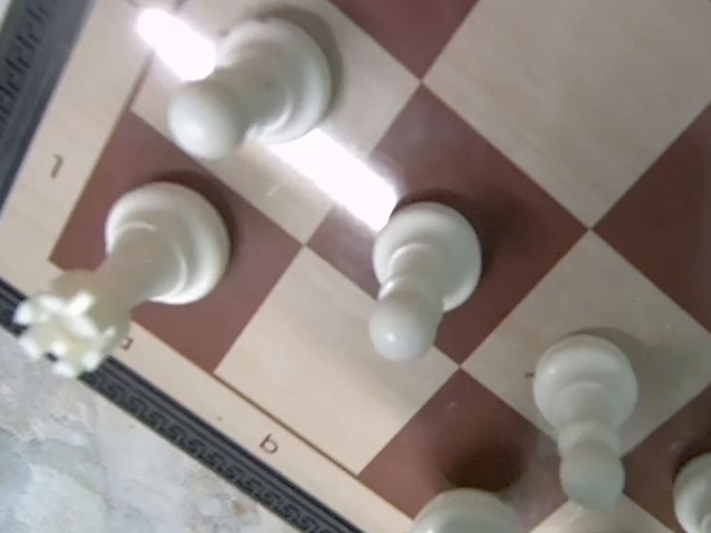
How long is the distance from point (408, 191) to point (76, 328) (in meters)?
0.045

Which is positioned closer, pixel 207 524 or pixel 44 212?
pixel 44 212

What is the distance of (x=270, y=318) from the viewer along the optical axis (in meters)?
0.109

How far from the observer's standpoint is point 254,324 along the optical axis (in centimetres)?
11.0

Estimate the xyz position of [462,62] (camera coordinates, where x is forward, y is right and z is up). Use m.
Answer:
(0.083, 0.015, 0.026)

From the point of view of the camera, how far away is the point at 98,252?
11.2 centimetres

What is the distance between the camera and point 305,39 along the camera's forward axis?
0.085 meters

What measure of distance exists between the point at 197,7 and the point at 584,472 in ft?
0.254

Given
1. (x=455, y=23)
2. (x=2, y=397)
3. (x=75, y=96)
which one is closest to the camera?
(x=455, y=23)

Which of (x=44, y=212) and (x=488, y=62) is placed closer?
(x=488, y=62)

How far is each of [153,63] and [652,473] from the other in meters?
0.099

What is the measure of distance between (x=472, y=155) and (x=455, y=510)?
2.00 inches

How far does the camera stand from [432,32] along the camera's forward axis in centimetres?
8.2

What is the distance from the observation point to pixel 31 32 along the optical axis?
0.324 ft

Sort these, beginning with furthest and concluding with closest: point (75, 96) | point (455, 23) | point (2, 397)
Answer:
1. point (2, 397)
2. point (75, 96)
3. point (455, 23)

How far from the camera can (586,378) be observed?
0.298ft

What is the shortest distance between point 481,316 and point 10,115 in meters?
0.077

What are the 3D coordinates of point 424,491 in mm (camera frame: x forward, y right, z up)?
(117, 14, -38)

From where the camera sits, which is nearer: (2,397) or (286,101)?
(286,101)

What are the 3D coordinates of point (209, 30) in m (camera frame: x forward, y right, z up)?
(0.091, -0.019, 0.031)

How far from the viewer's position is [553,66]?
0.261ft

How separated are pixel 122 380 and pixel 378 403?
0.047 metres

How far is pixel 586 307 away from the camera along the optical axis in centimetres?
9.3
